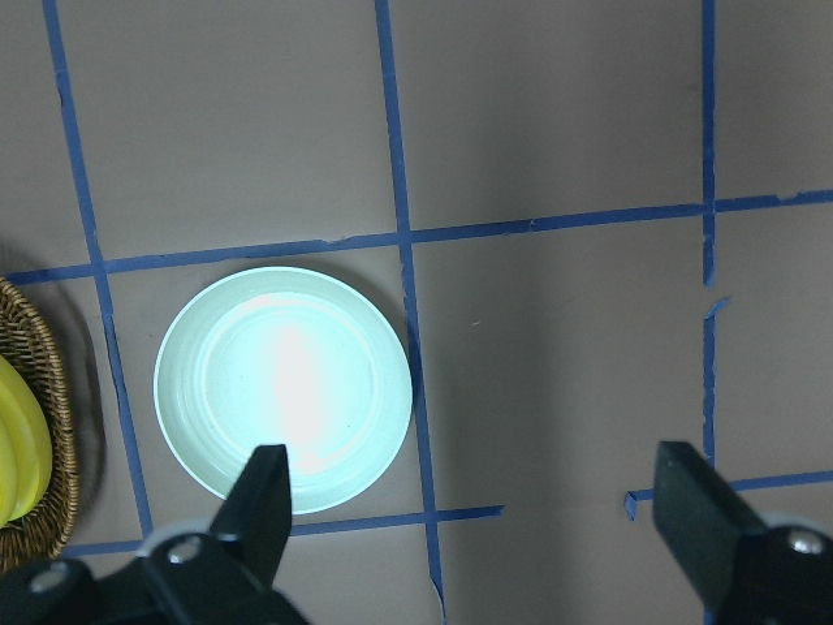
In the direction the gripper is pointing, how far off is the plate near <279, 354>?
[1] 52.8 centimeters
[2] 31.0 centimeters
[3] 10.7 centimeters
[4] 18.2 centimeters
[2] 31.0 centimeters
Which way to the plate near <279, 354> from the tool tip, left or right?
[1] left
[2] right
[1] left
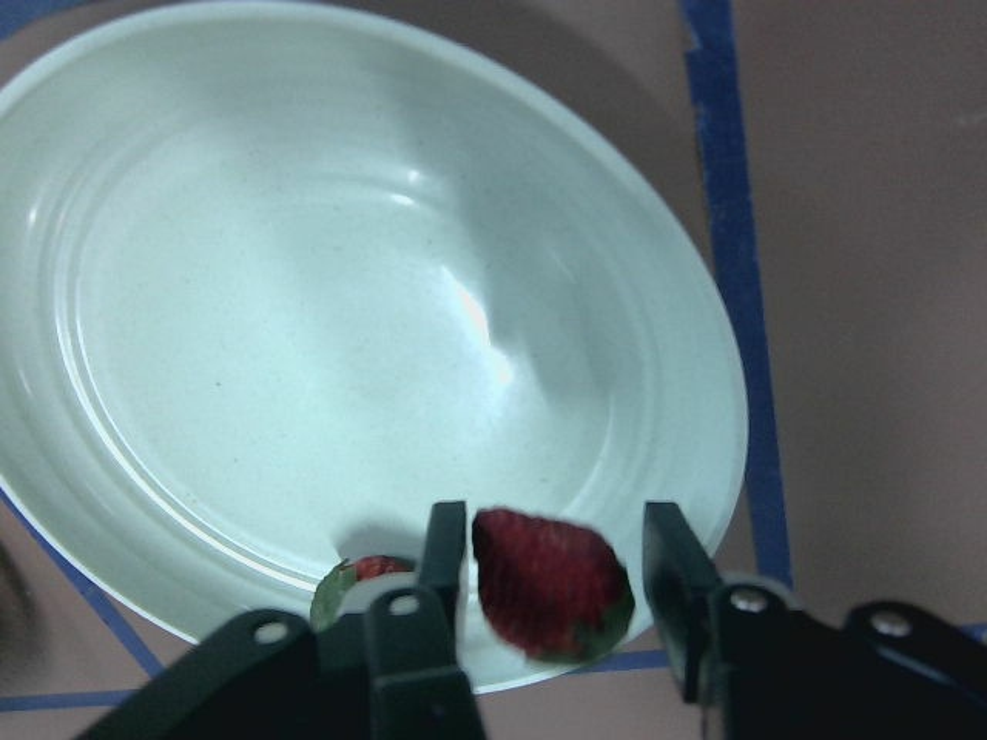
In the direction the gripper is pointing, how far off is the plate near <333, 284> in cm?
2.6 centimeters
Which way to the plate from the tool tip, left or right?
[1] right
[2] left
[2] left
